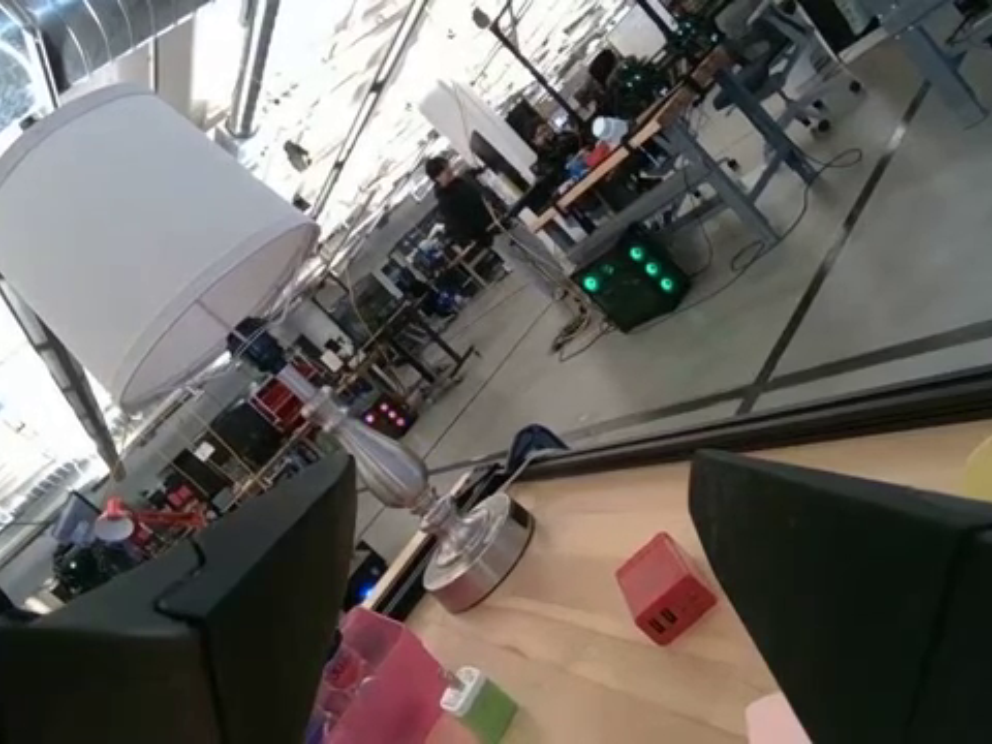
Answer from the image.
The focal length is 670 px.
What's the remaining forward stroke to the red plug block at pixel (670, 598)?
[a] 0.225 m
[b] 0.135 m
a
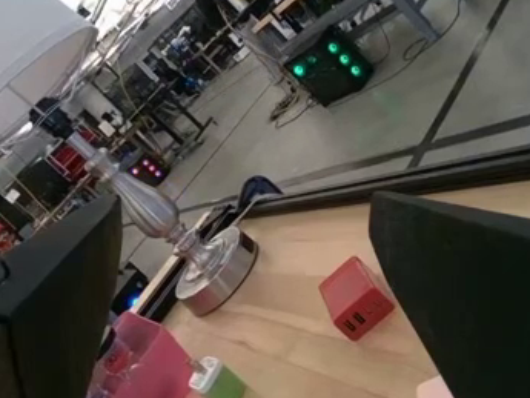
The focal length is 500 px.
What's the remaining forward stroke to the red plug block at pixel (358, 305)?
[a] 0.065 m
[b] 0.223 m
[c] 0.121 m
b
